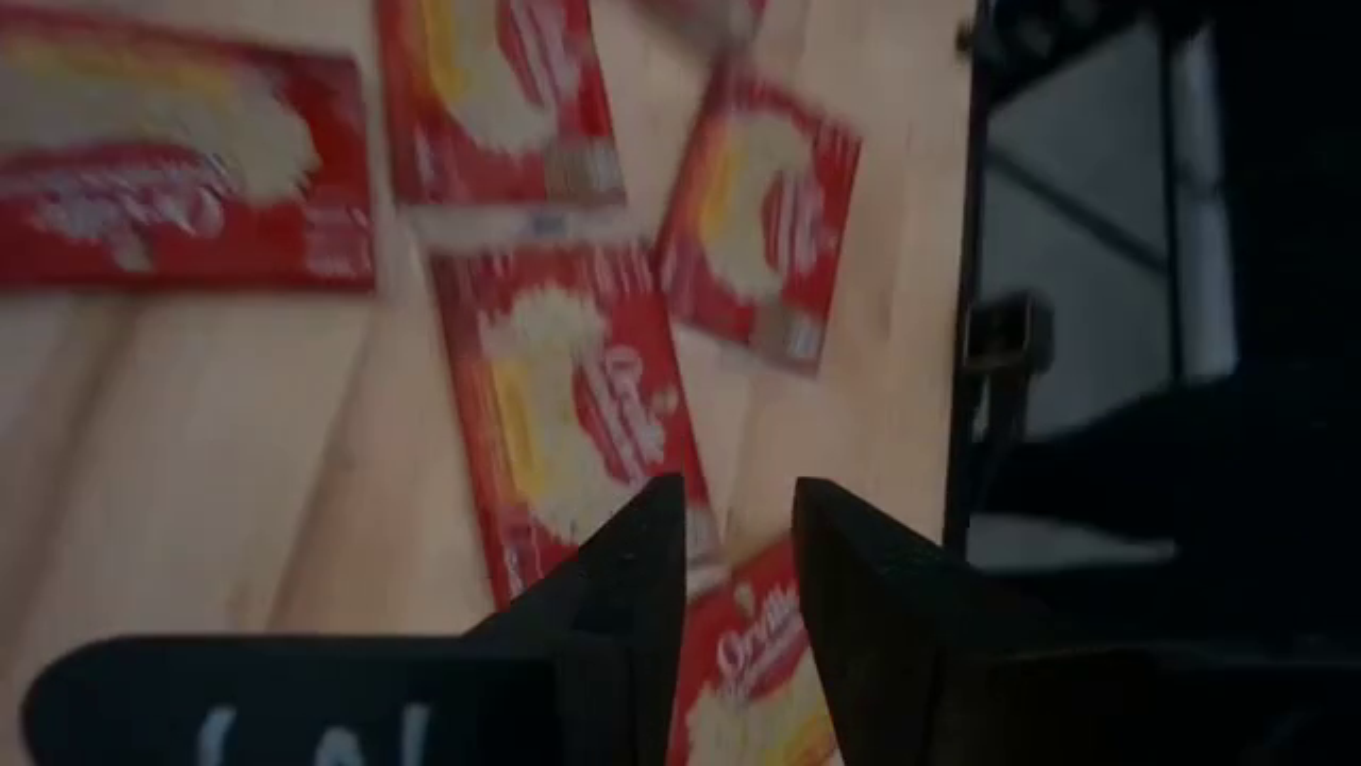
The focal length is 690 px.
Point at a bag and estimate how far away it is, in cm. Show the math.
Pixel: (566, 415)
Endpoints: (462, 432), (681, 388)
Span in the image = √((681 - 462)² + (432 - 388)²) = 223 px
True span ≈ 10.2 cm
Distance from the camera = focal length · true span / span in the image = 690 · 10.2 / 223 = 31.6 cm
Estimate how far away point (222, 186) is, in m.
0.25
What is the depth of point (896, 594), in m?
0.07
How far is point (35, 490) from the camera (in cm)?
22.3
